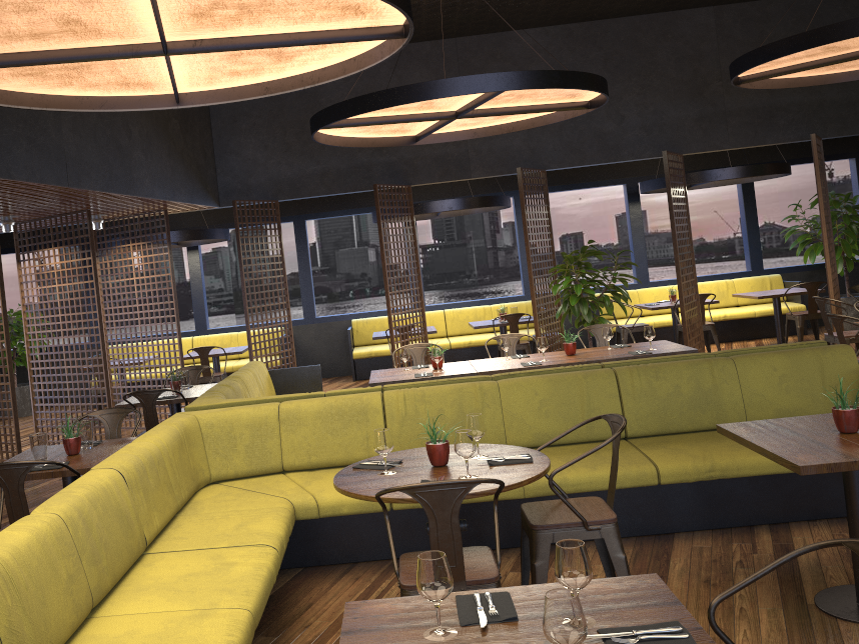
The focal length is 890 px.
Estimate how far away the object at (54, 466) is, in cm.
523.0
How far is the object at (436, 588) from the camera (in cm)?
231.2
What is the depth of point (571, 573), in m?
2.24
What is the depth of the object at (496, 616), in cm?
241.8
